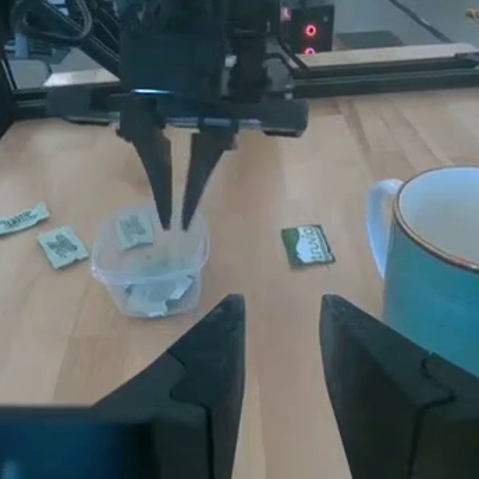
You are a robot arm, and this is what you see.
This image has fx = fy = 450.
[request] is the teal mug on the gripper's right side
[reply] Yep.
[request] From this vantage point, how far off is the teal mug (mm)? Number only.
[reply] 220
